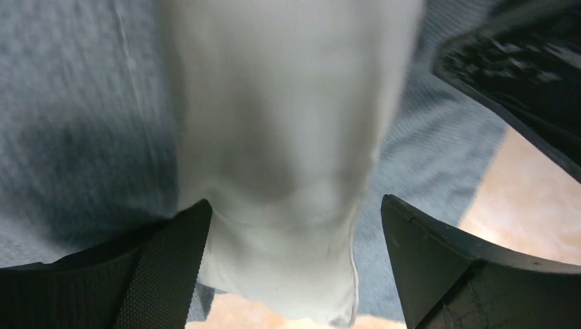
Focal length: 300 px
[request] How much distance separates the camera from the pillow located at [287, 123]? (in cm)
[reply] around 17.4cm
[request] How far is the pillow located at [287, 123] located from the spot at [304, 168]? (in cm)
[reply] around 3.1cm
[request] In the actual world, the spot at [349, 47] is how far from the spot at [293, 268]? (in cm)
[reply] around 14.5cm
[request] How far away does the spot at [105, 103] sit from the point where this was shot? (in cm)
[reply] around 10.0cm
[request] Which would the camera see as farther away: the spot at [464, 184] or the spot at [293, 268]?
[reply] the spot at [464, 184]
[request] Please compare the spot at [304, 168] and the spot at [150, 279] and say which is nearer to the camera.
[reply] the spot at [150, 279]
